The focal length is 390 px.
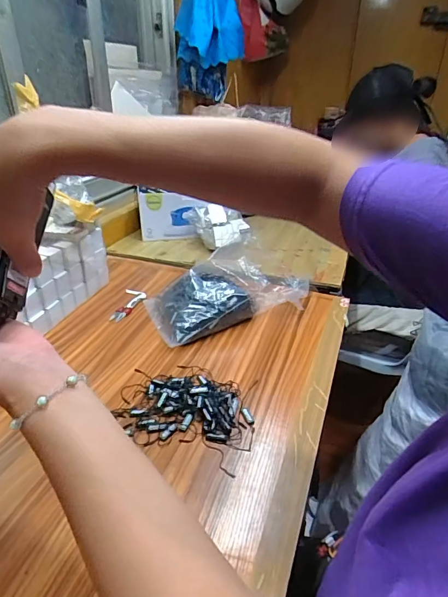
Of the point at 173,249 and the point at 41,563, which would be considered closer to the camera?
the point at 41,563

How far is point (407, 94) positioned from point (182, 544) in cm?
144.9

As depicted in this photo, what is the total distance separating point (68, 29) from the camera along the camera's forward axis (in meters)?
0.999

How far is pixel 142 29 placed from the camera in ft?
4.151

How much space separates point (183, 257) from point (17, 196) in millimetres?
735

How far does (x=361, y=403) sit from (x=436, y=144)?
1.727 meters

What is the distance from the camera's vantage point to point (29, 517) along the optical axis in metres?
0.412

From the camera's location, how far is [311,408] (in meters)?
0.557

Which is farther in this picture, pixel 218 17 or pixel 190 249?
pixel 218 17

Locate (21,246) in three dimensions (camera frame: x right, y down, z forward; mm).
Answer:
(-150, -38, 287)

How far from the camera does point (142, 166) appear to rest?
0.274m

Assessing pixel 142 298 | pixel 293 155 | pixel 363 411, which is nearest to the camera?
pixel 293 155

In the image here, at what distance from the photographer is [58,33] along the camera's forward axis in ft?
3.224

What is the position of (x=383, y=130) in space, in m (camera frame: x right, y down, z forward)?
(0.550, -0.582, 1.339)

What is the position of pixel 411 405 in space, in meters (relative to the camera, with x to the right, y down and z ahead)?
(0.423, 0.242, 0.873)

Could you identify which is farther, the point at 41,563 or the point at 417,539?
the point at 41,563

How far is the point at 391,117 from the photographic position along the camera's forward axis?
4.337 ft

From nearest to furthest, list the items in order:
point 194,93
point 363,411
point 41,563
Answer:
point 41,563 → point 194,93 → point 363,411

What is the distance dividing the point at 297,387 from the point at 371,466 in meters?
0.589

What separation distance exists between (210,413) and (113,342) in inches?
10.15

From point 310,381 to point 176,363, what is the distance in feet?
0.712

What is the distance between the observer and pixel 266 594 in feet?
1.142

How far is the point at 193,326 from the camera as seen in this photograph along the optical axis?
0.675m
